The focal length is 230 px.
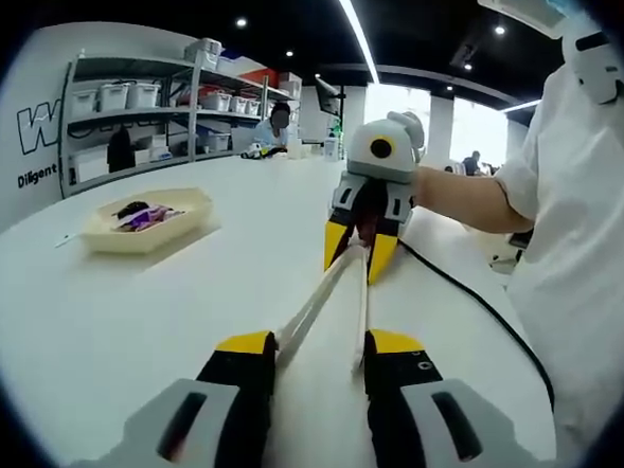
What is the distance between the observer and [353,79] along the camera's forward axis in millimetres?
4632

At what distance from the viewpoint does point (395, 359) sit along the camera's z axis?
0.078 m

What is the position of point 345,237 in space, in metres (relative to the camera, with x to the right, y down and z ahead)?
(0.033, 0.004, 0.215)

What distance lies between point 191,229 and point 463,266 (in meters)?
0.337

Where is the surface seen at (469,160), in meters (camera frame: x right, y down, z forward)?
(3.522, -1.663, 3.918)

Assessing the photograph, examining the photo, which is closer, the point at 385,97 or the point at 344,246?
the point at 344,246

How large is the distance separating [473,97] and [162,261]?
6237mm

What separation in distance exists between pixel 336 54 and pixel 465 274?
5205 mm

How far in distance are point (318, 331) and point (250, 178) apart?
22.40 inches

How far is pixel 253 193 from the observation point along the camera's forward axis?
0.460 meters

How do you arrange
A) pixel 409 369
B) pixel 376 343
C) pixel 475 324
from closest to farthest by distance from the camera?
pixel 409 369 < pixel 376 343 < pixel 475 324

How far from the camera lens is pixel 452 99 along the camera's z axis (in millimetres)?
3882

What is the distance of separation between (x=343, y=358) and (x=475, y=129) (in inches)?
236.48

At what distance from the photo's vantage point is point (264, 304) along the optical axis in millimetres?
157

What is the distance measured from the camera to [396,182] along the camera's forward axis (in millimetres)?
242

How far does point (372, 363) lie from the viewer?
0.281 ft

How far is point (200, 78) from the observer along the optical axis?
2159 millimetres

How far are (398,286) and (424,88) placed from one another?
5.864m

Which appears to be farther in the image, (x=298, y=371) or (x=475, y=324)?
(x=475, y=324)

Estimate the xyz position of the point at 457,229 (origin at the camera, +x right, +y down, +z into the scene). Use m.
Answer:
(0.253, -0.009, 0.333)

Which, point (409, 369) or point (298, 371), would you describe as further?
point (298, 371)

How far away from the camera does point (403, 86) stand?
4.287m

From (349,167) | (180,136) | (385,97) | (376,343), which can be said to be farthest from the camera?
(385,97)
